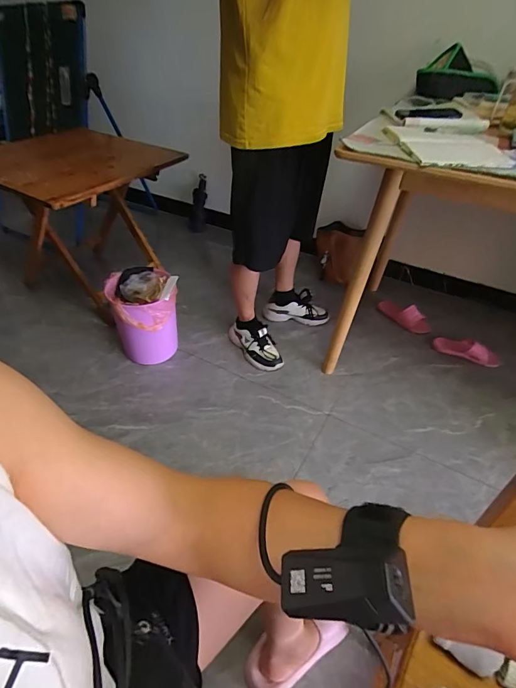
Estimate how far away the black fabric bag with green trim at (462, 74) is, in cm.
128.0
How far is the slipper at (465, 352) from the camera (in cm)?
146.2
